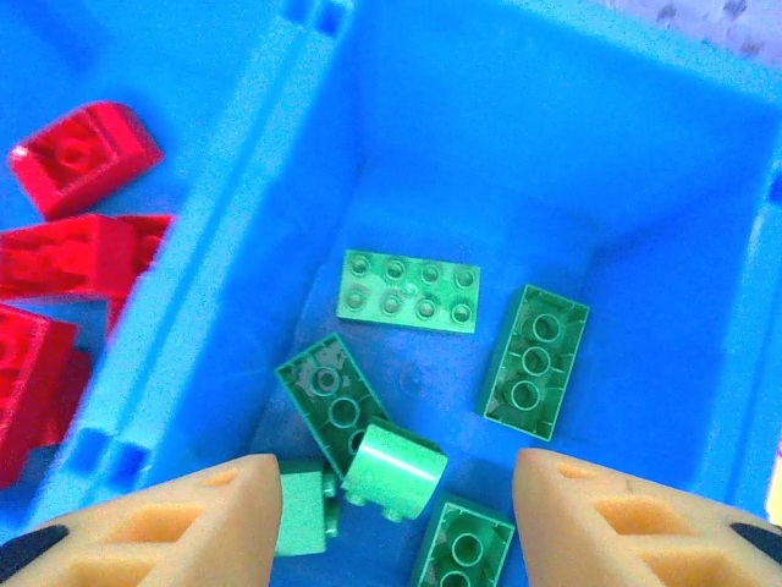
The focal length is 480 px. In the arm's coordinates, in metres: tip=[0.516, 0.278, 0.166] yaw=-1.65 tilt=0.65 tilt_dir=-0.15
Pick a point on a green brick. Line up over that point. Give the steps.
Green brick: pixel (395, 290)
Spot straight below the gripper: (385, 437)
Error right in the image ≈ 0.007 m
Error up in the image ≈ 0.062 m
Image right, in the arm's axes = (cos(yaw), sin(yaw)) = (cos(-1.65), sin(-1.65)) = (-0.079, -0.997)
Image up, in the arm's axes = (-sin(yaw), cos(yaw)) = (0.997, -0.079)
Move = error right × image right + error up × image up = 0.007 × (-0.079, -0.997) + 0.062 × (0.997, -0.079) = (0.061, -0.012) m
Goal = tip + move = (0.516, 0.278) + (0.061, -0.012) = (0.577, 0.266) m
Distance to move = √(0.061² + (-0.012)²) = 0.062 m
Lined up before the move (within 0.02 m)? 0.062 ≥ 0.02, so no
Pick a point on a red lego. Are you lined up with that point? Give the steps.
Red lego: pixel (95, 149)
Spot straight below the gripper: (385, 437)
Error right in the image ≈ -0.134 m
Error up in the image ≈ 0.129 m
Image right, in the arm's axes = (cos(yaw), sin(yaw)) = (cos(-1.65), sin(-1.65)) = (-0.079, -0.997)
Image up, in the arm's axes = (-sin(yaw), cos(yaw)) = (0.997, -0.079)
Move = error right × image right + error up × image up = -0.134 × (-0.079, -0.997) + 0.129 × (0.997, -0.079) = (0.139, 0.123) m
Goal = tip + move = (0.516, 0.278) + (0.139, 0.123) = (0.655, 0.401) m
Distance to move = √(0.139² + 0.123²) = 0.186 m
Lined up (within 0.02 m)? 0.186 ≥ 0.02, so no
